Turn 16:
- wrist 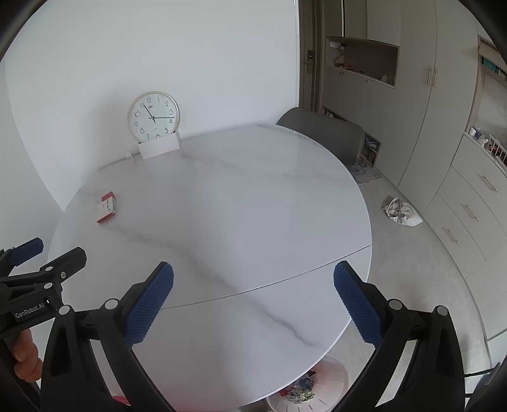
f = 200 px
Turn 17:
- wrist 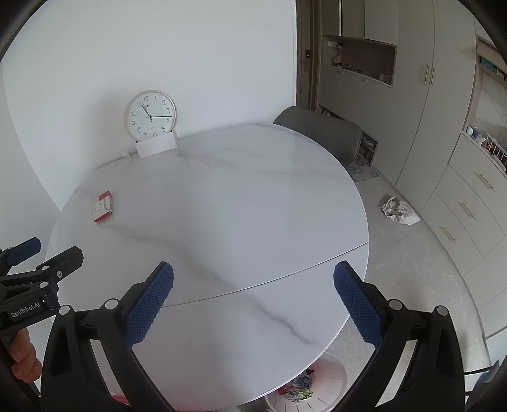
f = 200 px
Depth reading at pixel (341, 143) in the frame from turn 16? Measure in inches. 30.2
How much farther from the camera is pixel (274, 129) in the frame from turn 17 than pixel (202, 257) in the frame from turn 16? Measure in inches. 17.2
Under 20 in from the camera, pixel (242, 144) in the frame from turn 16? No
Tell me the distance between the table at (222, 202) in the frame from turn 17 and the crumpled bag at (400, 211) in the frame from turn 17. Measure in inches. 60.9
